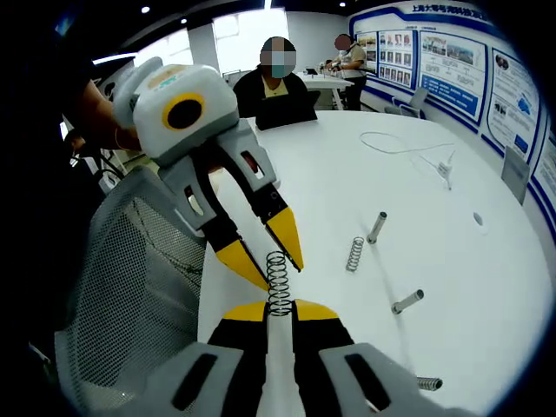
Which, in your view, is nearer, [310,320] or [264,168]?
[310,320]

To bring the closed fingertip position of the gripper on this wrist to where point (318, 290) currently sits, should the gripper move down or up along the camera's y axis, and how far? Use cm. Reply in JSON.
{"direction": "down", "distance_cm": 3.5}

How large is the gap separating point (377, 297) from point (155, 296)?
32.1 centimetres

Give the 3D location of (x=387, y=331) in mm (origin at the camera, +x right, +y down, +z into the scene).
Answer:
(132, 144, 163)

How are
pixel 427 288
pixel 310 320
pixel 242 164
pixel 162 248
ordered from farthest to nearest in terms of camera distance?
pixel 162 248, pixel 427 288, pixel 242 164, pixel 310 320

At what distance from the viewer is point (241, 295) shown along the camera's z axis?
0.722ft

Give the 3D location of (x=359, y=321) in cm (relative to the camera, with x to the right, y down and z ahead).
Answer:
(9.5, 12.9, 18.1)

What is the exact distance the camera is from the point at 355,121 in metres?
0.616

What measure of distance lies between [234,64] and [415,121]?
451.5cm

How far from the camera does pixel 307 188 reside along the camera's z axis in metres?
0.351

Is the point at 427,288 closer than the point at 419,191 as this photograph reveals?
Yes

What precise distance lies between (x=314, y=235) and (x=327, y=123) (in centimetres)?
49.9

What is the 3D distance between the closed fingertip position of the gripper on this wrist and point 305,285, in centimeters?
10.6

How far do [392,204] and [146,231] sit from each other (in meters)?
0.429

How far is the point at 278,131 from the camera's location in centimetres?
56.9

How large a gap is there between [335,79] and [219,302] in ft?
8.549

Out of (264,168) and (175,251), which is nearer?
(264,168)

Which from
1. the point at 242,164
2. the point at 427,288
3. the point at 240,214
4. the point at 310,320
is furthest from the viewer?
the point at 240,214

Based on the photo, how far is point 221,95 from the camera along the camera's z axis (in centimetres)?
9.6

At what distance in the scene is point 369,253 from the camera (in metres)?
0.244

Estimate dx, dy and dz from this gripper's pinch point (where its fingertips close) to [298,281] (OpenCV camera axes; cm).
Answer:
(1.8, 2.5, 10.3)

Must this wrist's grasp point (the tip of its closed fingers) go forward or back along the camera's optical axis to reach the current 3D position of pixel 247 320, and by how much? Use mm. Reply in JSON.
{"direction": "back", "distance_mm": 48}

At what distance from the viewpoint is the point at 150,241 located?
232 mm

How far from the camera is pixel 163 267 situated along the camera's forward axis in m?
0.249

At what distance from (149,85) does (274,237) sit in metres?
0.140

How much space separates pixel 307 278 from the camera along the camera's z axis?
230 mm

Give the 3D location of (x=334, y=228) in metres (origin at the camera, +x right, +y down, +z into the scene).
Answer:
(0.084, 0.021, 0.282)
